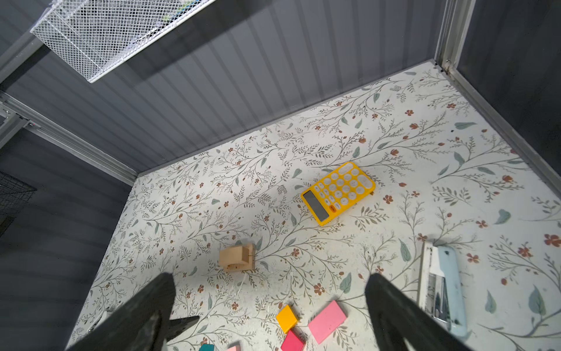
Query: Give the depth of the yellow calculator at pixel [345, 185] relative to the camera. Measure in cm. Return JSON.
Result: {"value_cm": 42.1}
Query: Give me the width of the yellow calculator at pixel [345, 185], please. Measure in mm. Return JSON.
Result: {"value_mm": 83}
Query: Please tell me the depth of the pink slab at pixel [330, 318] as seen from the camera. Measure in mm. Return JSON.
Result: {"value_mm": 319}
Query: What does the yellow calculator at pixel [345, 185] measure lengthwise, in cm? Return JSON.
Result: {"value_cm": 13.8}
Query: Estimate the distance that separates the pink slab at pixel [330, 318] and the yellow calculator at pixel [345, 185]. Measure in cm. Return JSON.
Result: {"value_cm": 22.9}
